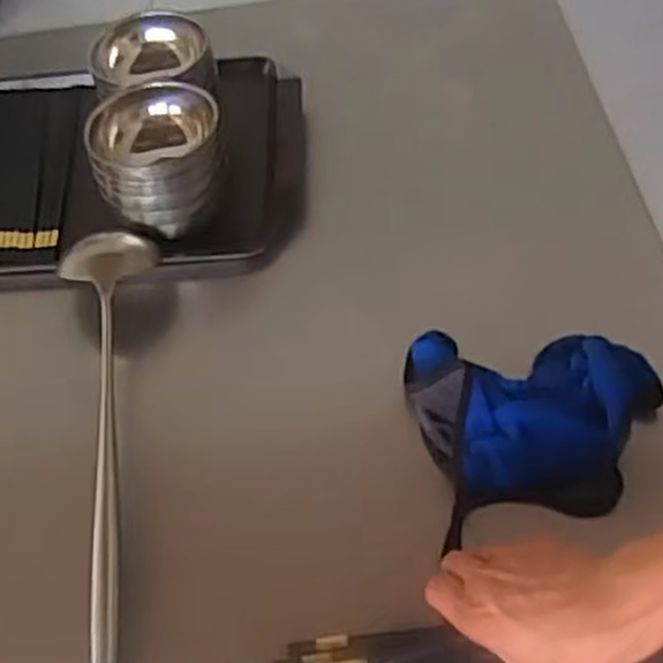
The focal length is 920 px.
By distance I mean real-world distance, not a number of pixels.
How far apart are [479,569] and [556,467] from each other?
12.3cm

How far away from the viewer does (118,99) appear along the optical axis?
0.809 meters

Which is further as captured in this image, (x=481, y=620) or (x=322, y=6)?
(x=322, y=6)

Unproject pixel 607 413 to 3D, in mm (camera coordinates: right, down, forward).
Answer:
(191, 57, 648)

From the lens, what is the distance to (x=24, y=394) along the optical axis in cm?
92.3

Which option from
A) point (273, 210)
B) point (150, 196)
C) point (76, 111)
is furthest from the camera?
point (76, 111)

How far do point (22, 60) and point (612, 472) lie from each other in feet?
2.492

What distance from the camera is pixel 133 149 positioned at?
0.800 metres

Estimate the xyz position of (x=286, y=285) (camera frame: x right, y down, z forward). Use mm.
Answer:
(-42, -43, 853)

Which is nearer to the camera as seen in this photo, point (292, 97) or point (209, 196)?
point (209, 196)

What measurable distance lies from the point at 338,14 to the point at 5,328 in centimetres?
49.5

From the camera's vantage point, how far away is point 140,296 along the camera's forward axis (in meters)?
0.809

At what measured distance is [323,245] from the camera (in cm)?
86.1

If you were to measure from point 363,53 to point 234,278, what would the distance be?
0.318 metres

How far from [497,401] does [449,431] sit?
4.2cm

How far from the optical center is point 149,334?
81.1 cm

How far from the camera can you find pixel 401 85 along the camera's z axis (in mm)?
962

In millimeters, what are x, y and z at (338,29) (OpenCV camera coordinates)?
(7, -332, 1006)

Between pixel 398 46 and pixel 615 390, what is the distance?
50.2 centimetres

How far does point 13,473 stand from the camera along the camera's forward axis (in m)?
0.998

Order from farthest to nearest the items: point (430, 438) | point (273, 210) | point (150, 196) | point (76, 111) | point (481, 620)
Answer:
point (76, 111)
point (273, 210)
point (150, 196)
point (430, 438)
point (481, 620)

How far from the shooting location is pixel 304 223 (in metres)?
0.867

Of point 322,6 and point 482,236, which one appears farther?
point 322,6
